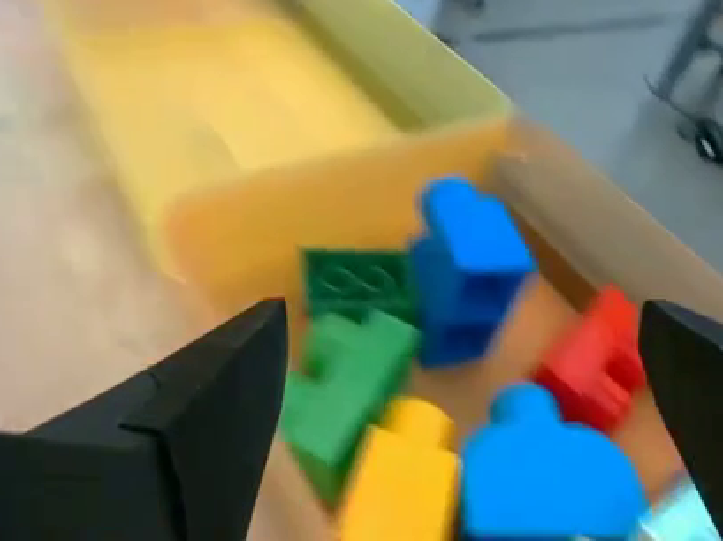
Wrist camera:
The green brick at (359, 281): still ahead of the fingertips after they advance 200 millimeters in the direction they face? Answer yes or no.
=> No.
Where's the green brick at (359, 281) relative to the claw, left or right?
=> left
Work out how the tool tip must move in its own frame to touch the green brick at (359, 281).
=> 36 millimeters left / 58 millimeters down / 135 millimeters forward.
